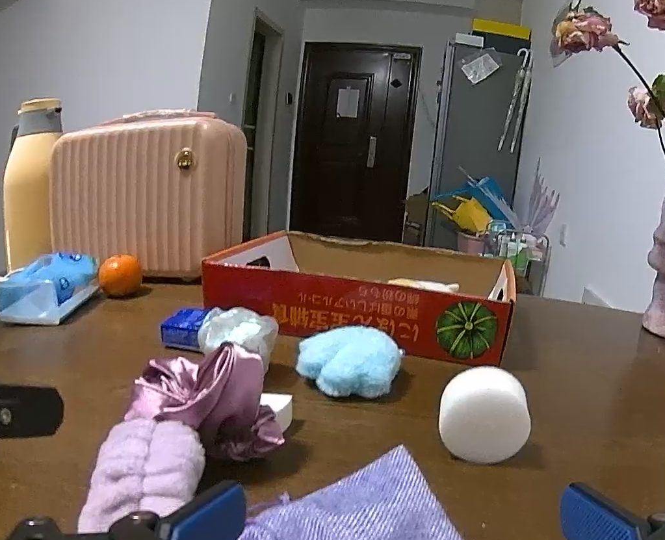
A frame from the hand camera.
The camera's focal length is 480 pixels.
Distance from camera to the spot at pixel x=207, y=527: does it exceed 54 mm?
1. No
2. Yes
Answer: 2.
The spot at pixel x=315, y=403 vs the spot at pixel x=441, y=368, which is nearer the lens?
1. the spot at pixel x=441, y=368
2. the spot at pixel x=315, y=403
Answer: 2.
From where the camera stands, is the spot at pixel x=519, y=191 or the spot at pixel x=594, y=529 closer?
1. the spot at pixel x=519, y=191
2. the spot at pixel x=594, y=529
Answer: 2.
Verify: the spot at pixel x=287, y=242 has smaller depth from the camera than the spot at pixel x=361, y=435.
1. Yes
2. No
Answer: 2.
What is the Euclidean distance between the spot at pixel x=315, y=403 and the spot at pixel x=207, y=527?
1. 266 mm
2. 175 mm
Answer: 1.
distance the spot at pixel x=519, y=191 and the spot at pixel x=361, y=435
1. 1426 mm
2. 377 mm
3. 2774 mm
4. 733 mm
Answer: 3.
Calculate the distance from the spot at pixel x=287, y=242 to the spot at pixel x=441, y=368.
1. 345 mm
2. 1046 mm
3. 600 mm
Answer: 1.
